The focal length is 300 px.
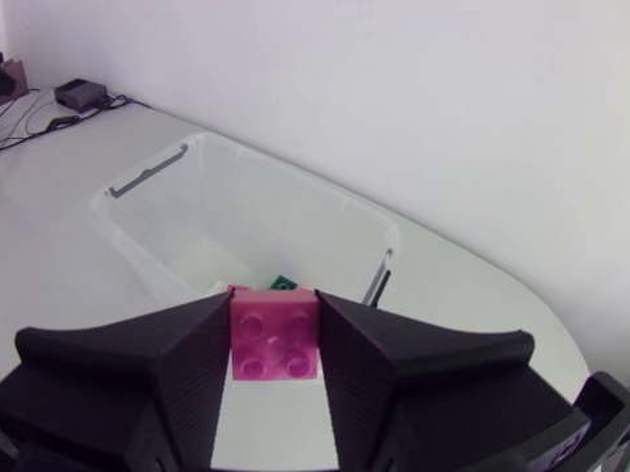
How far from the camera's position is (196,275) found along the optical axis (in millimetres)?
412

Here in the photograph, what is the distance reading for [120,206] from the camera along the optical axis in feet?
0.922

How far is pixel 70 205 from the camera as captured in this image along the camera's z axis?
43.8 cm

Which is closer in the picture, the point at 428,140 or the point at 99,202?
the point at 99,202

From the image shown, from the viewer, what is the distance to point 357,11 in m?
0.394

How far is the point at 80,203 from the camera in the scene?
447mm

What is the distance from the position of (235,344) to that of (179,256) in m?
0.376

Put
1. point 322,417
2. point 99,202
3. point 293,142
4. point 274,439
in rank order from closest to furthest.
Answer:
1. point 99,202
2. point 274,439
3. point 322,417
4. point 293,142

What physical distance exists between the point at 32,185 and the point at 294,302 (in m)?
0.726

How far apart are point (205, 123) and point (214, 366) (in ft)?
2.453

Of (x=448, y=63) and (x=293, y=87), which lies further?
(x=293, y=87)

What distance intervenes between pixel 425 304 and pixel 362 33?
468 millimetres

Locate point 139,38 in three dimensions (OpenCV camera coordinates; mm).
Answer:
(-469, -548, 585)

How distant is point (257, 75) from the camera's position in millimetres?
553

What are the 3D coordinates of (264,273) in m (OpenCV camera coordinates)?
(-0.075, 0.056, 0.439)

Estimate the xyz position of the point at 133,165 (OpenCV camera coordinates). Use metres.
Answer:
(-0.390, -0.150, 0.546)

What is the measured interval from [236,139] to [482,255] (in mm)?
637

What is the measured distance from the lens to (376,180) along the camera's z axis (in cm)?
60.2

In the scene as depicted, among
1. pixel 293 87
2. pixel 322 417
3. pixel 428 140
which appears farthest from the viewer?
pixel 293 87

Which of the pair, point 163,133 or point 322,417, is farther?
point 163,133

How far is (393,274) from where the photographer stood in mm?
497

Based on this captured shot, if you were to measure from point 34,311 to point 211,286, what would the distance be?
0.297 meters

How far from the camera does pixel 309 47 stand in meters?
0.473
